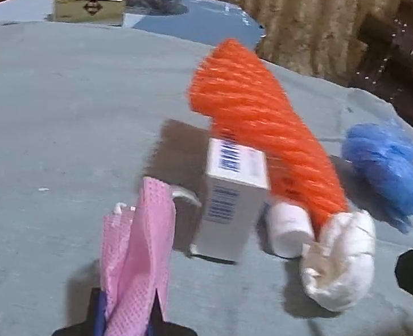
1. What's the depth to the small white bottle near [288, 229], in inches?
The camera is 8.1 in from the small white bottle near [288, 229].
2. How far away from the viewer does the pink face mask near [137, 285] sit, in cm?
Around 10.7 cm.
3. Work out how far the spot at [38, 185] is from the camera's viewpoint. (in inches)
Estimated at 8.4 in.
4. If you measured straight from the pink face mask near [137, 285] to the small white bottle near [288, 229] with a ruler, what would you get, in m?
Close to 0.122 m.
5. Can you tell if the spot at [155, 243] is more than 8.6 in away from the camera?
nope
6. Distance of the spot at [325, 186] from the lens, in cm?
Somewhere near 21.6 cm.
